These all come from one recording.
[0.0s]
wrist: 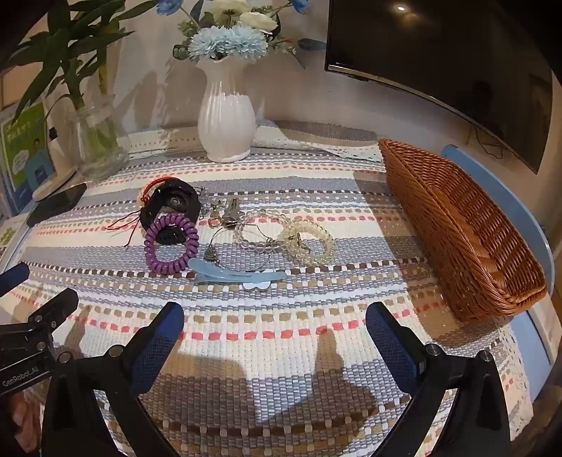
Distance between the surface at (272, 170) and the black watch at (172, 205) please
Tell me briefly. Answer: Estimated: 6 inches.
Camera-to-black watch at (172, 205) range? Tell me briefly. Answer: About 9 inches from the camera.
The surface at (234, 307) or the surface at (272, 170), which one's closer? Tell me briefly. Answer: Looks like the surface at (234, 307).
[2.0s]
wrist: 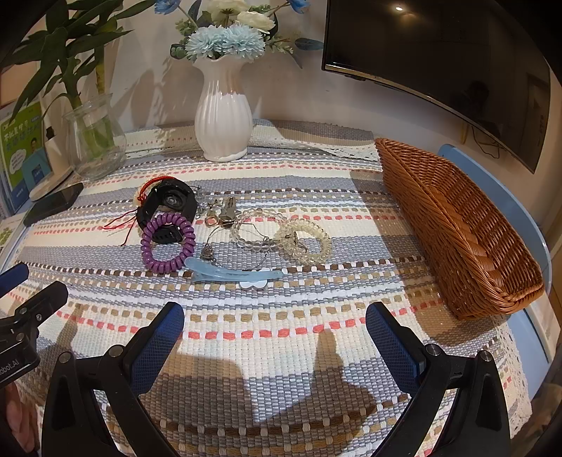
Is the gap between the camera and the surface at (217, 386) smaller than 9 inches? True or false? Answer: true
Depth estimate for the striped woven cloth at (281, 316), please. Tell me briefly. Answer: Somewhere near 6 inches.
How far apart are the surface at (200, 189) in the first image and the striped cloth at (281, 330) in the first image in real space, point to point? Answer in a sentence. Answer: I'd say 8 inches.
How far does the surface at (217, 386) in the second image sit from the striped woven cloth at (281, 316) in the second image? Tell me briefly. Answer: Roughly 3 inches in a straight line.
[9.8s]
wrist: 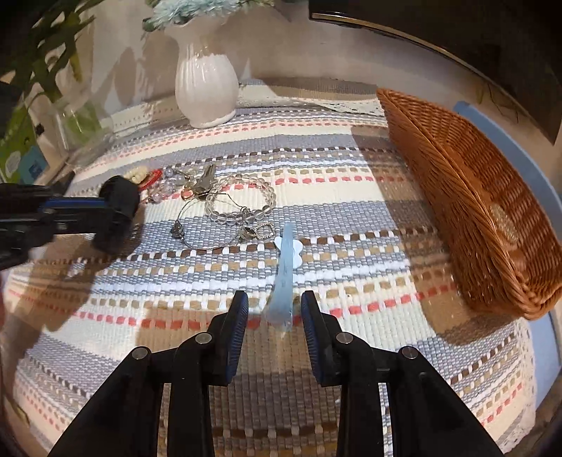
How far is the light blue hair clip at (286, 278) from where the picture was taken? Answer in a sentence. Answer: Its depth is about 6 inches.
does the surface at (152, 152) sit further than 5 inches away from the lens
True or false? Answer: true
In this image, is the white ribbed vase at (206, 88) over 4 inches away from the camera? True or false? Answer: true
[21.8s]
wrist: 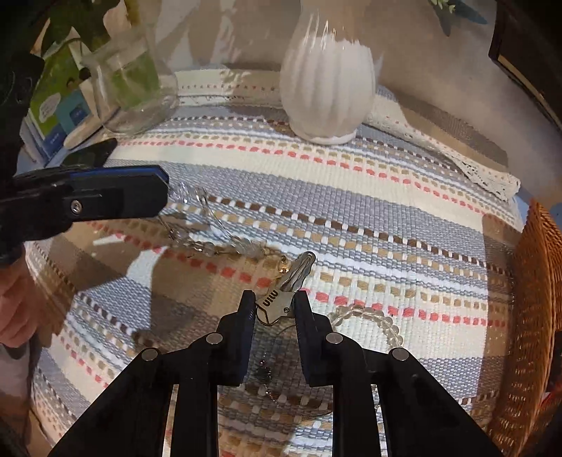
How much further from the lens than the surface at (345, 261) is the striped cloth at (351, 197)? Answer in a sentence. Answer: The striped cloth at (351, 197) is 1 inch farther back.
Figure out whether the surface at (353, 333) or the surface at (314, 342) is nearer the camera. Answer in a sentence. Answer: It's the surface at (314, 342).
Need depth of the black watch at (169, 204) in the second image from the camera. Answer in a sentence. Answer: It's about 9 inches away.
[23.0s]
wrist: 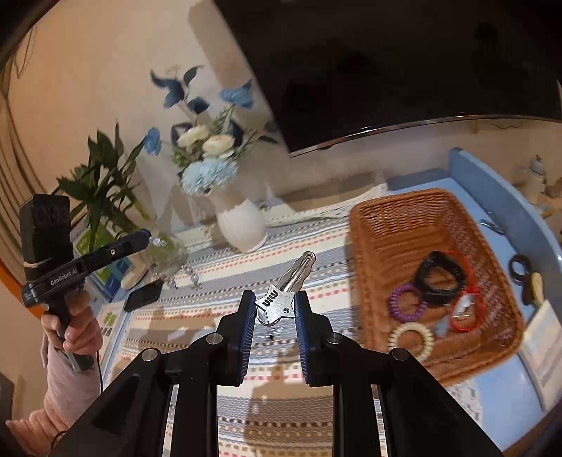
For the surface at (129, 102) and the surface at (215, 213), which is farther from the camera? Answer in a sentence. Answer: The surface at (215, 213) is further.
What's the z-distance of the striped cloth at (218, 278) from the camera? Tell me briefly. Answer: Somewhere near 18 inches.
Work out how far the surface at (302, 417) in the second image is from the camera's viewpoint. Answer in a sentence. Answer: It's roughly 4 inches from the lens.
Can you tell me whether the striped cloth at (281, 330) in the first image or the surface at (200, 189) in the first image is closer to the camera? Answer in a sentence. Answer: The striped cloth at (281, 330) in the first image is closest.
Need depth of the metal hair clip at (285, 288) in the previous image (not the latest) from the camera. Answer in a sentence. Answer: Its depth is about 5 inches.
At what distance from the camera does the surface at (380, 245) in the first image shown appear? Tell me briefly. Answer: Somewhere near 8 inches.
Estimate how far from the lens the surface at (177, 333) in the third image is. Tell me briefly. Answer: About 5 inches from the camera.
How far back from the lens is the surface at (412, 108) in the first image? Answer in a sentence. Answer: I'd estimate 14 inches.
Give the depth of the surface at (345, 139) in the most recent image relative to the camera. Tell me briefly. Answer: Around 13 inches.
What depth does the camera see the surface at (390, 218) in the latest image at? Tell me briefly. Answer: Roughly 13 inches from the viewpoint.
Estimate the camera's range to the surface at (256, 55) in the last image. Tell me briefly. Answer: 10 inches from the camera.
